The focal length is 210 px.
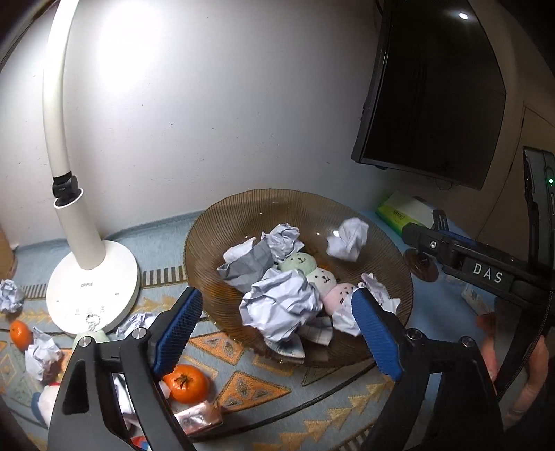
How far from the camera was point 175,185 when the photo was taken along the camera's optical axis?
0.912 feet

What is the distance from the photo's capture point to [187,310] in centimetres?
9.2

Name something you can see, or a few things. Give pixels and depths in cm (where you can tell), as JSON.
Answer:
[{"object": "big crumpled paper ball", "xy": [281, 308], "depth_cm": 15.5}, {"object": "smaller paper ball", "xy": [349, 239], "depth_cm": 26.2}, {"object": "small box", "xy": [198, 418]}, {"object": "white lamp", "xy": [94, 287]}, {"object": "ribbed amber bowl", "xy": [242, 215], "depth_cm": 30.2}, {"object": "pastel plush toy", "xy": [312, 273]}]

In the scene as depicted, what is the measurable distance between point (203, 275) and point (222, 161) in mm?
166

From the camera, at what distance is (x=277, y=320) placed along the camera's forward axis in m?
0.149

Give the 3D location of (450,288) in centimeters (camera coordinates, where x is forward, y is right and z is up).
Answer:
(31.2, 35.5, -11.5)

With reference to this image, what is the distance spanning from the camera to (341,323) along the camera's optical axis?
0.622ft

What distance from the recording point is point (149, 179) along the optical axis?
254mm

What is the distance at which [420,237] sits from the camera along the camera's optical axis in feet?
0.465

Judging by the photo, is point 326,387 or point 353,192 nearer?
point 326,387

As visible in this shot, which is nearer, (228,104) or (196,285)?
(196,285)

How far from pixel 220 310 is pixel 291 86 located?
301 millimetres

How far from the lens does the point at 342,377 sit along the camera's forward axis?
7.15 inches

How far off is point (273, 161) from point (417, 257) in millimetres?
333

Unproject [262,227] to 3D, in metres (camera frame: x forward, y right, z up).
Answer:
(0.322, -0.020, 0.007)

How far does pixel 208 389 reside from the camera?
14.2 cm

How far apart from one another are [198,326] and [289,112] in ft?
1.007

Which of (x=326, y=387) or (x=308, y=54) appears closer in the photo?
(x=326, y=387)
